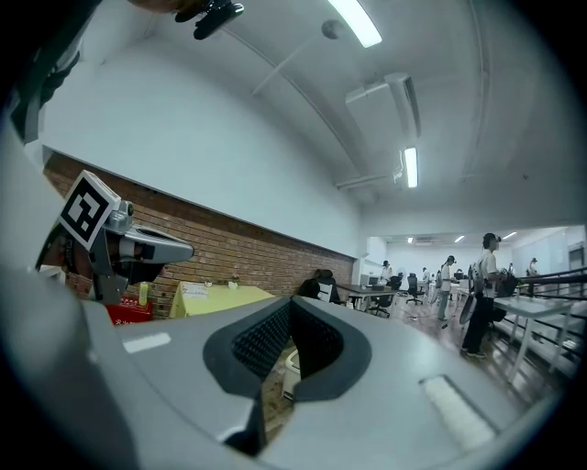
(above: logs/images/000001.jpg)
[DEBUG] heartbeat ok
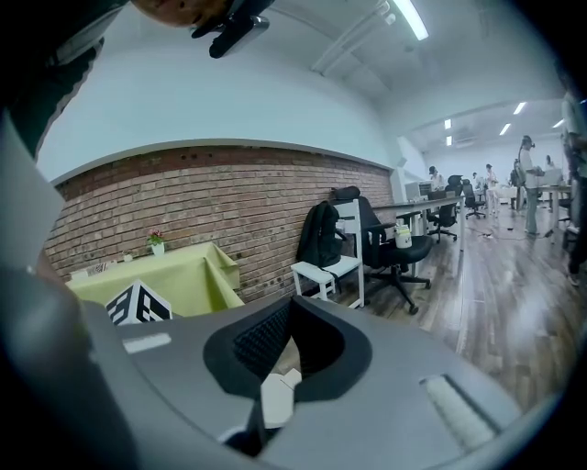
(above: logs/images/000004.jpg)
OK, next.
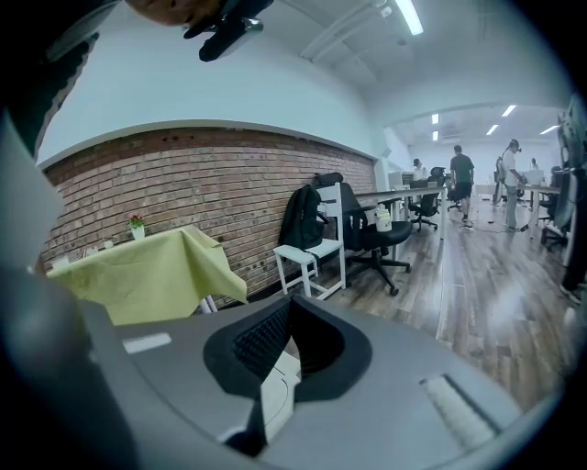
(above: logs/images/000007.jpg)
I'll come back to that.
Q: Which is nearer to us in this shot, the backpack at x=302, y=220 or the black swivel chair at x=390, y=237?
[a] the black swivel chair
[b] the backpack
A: [a]
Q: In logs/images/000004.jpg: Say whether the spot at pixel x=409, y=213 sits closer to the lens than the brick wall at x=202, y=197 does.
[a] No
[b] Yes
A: [a]
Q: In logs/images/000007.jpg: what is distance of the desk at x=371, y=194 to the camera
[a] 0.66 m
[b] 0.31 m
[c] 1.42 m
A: [c]
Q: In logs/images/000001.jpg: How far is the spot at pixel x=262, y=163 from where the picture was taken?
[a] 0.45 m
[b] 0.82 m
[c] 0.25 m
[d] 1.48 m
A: [d]
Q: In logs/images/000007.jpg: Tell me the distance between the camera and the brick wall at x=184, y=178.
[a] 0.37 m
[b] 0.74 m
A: [b]
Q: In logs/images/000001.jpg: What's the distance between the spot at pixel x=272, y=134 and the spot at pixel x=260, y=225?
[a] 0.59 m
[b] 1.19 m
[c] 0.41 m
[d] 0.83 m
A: [b]
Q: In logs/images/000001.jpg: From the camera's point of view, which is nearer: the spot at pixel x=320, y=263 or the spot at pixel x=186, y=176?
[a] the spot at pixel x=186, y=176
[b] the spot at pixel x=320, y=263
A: [a]
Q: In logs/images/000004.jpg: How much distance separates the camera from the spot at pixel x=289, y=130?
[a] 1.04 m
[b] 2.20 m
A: [a]
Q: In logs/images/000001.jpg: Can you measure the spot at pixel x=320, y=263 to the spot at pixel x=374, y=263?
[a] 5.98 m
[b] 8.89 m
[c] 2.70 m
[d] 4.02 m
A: [d]
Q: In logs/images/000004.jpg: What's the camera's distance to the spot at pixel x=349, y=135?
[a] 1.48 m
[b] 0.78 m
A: [a]
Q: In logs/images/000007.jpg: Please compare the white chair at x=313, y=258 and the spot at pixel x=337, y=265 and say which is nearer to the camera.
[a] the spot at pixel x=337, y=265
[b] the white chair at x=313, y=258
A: [b]
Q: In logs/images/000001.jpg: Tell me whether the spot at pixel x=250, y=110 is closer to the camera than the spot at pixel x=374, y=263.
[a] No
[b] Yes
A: [b]
